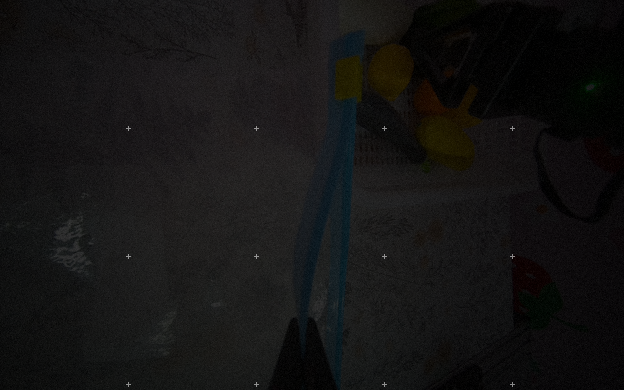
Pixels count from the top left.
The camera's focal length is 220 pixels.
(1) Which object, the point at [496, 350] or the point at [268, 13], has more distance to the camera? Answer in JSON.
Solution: {"estimate": "point at [496, 350]"}
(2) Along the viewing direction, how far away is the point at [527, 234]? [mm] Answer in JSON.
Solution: {"estimate_mm": 493}
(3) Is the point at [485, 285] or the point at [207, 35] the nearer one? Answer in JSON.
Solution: {"estimate": "point at [207, 35]"}
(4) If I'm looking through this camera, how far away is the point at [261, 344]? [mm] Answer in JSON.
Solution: {"estimate_mm": 248}
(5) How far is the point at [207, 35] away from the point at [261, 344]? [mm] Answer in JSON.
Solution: {"estimate_mm": 315}
